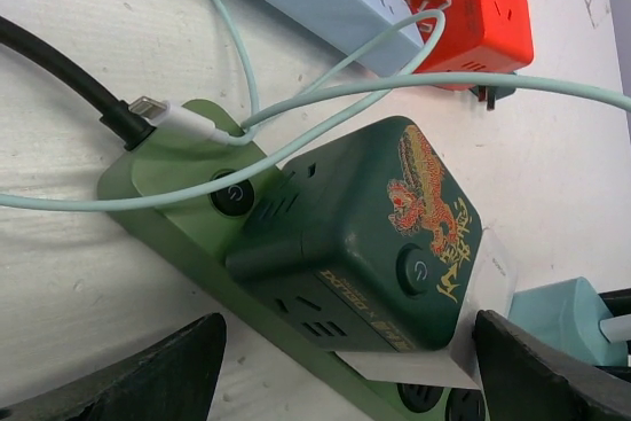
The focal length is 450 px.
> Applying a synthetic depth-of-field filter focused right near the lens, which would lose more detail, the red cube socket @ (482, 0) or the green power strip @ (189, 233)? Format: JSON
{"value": "the red cube socket"}
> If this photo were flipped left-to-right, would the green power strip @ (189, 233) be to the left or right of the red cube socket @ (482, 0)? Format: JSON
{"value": "right"}
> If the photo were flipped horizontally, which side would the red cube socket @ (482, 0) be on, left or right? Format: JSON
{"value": "left"}
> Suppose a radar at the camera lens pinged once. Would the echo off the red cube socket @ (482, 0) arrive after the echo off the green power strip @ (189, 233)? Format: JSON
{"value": "yes"}
